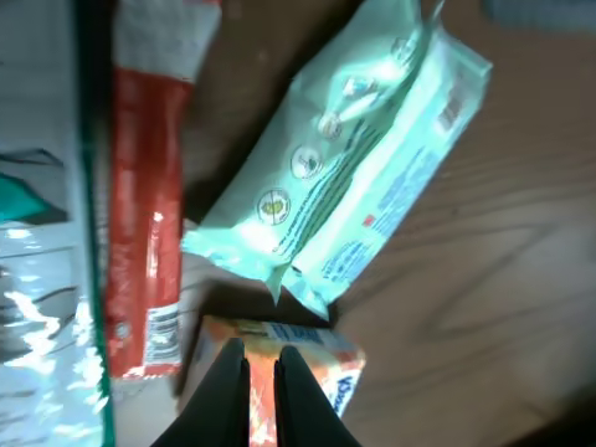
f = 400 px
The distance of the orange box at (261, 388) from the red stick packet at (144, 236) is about 3 inches.
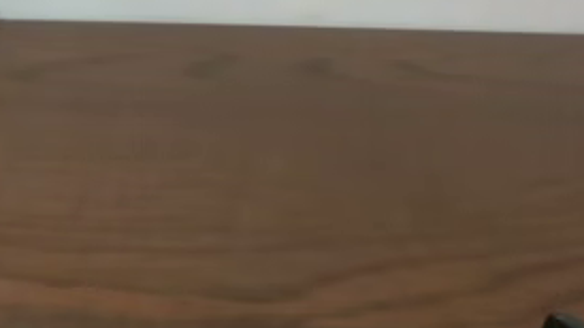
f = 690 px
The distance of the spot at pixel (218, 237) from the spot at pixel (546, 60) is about 14 inches.
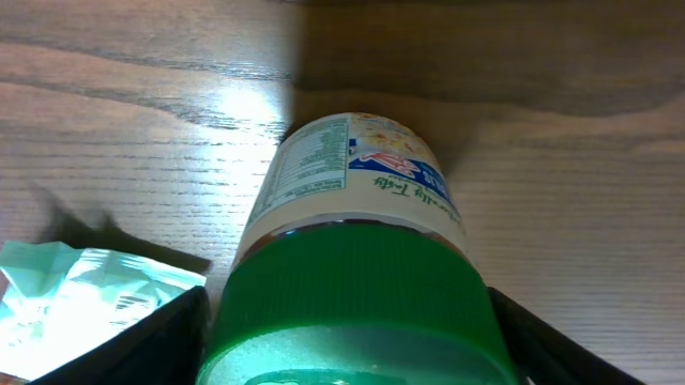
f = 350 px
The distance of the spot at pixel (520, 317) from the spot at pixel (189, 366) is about 3 inches.
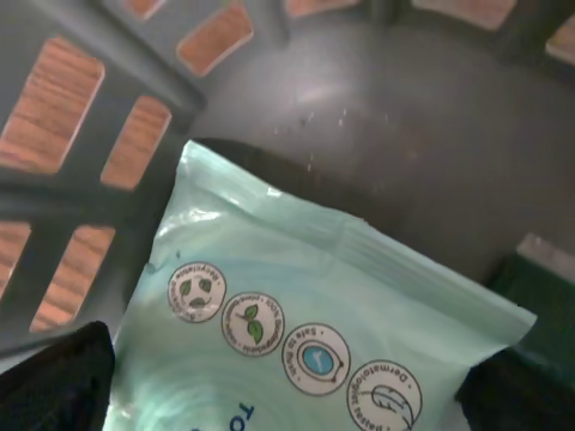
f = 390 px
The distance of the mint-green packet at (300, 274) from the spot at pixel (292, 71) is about 2 inches.
